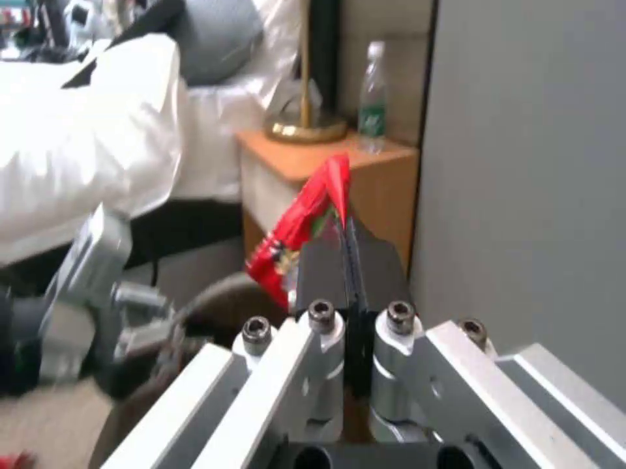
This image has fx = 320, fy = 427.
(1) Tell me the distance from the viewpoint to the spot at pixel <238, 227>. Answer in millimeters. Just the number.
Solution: 1023
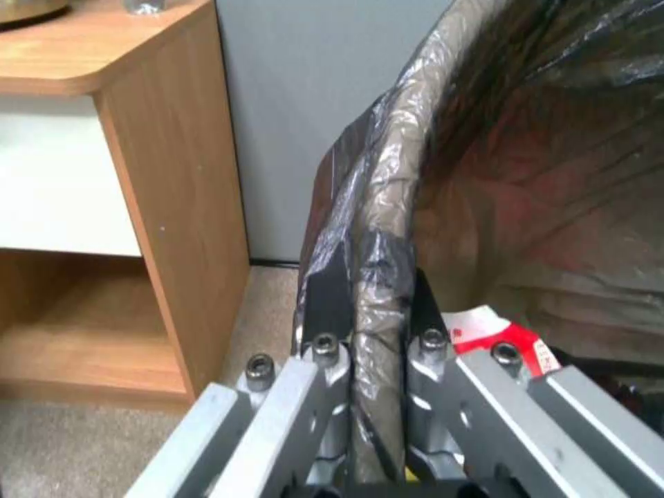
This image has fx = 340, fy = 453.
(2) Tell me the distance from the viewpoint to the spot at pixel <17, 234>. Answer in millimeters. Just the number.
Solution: 415
